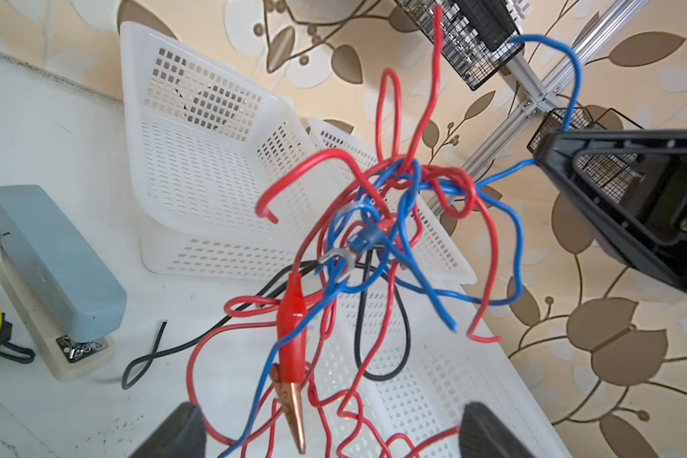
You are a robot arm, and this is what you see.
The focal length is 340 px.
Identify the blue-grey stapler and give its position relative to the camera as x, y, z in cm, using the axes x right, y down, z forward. -17.4, 3.8, 22.1
